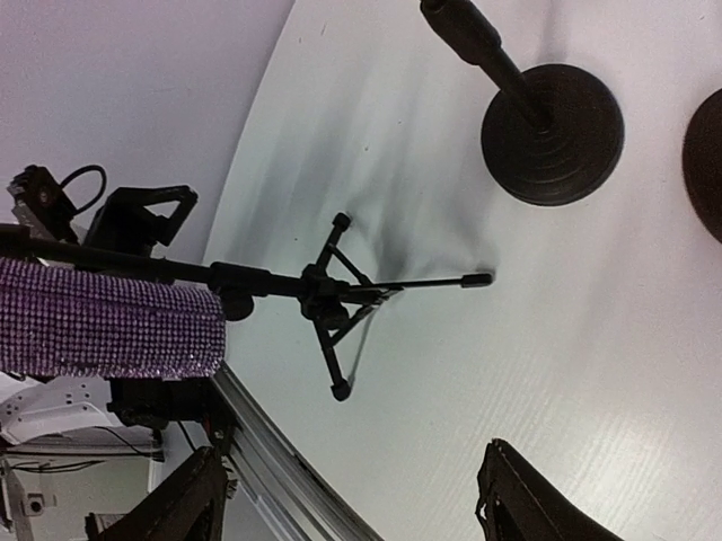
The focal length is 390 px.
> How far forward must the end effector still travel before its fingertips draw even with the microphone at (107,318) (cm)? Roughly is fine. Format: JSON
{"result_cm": 4}
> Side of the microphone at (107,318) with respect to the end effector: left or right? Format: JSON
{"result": "left"}
